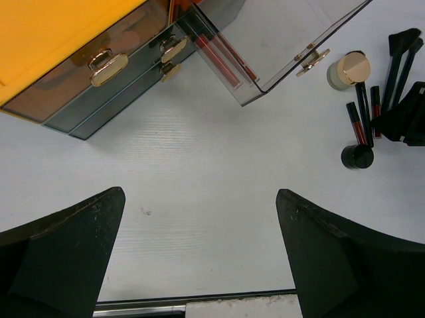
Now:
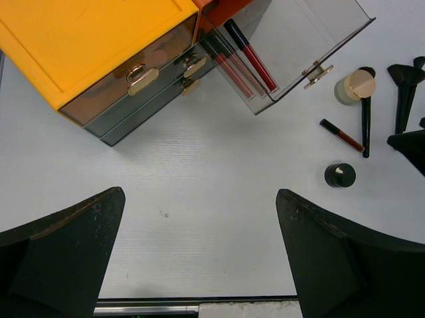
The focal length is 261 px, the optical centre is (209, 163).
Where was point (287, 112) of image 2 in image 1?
[276, 99]
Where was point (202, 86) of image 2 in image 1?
[185, 71]
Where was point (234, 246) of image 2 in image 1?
[222, 242]
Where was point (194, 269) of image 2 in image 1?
[180, 268]
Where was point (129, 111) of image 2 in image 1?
[100, 102]
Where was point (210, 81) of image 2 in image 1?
[193, 65]
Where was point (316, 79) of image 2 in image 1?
[310, 66]
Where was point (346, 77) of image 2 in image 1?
[340, 61]
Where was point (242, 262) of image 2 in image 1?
[229, 259]
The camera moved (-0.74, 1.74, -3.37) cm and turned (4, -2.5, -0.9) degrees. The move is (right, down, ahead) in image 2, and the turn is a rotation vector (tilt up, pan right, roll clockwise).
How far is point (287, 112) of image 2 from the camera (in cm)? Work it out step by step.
Same point in image 1: (276, 99)
Lens distortion: small
Corrected for the turn = (276, 99) rotated by (-4, 2.5, 0.9) degrees = (288, 119)
Shift in y = 119 - 112 = 7 px, too small to triangulate
Depth ~ 50.2 cm
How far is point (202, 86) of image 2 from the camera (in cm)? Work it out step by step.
Same point in image 1: (185, 71)
Lens distortion: small
Corrected for the turn = (185, 71) rotated by (-4, 2.5, 0.9) degrees = (198, 91)
Shift in y = 91 - 86 = 5 px, too small to triangulate
Depth ~ 48.1 cm
